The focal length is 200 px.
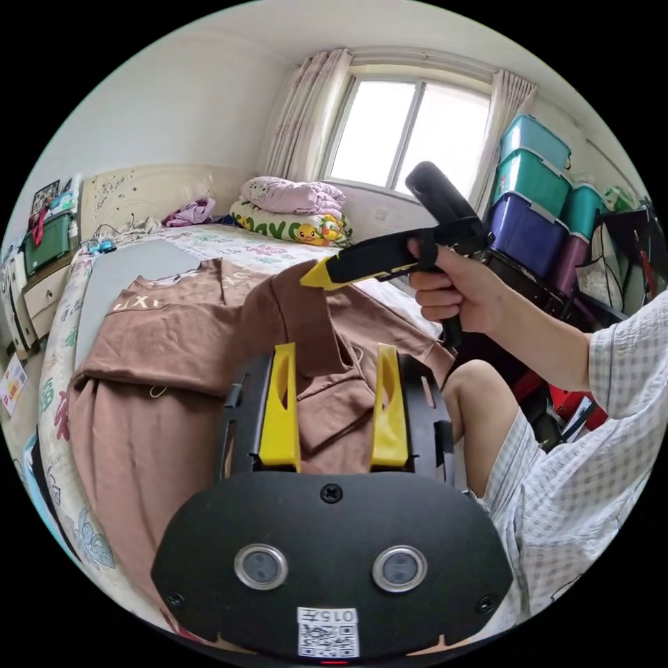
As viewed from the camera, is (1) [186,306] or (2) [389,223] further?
(2) [389,223]

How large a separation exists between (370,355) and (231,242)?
4.523ft

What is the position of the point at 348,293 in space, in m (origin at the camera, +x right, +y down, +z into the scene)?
(0.036, -0.153, 0.638)

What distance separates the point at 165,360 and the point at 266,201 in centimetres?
197.6

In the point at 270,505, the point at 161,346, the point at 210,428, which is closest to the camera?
the point at 270,505

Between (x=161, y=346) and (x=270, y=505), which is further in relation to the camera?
(x=161, y=346)

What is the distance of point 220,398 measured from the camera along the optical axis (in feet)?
0.933

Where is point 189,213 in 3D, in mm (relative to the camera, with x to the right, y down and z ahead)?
(-1731, -1466, 1596)

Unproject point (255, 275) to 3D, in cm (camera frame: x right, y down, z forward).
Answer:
(-33.4, -26.0, 72.6)

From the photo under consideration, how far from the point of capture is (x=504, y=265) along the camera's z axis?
0.953 m

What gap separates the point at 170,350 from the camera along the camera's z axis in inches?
13.04

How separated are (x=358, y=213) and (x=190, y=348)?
7.742 feet

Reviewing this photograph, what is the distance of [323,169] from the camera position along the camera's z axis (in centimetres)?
209.0

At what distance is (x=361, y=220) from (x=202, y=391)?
94.78 inches

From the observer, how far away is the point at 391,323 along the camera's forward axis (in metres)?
0.595

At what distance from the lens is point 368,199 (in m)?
1.947

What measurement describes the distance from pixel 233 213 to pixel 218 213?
44.8 cm

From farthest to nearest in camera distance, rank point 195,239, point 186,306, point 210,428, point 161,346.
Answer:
point 195,239 > point 186,306 > point 161,346 > point 210,428

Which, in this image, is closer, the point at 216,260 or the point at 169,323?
the point at 169,323

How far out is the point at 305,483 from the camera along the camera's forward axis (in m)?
0.049

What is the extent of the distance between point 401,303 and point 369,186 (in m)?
2.109

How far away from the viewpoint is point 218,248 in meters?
1.052

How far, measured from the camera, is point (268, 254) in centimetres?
110.3
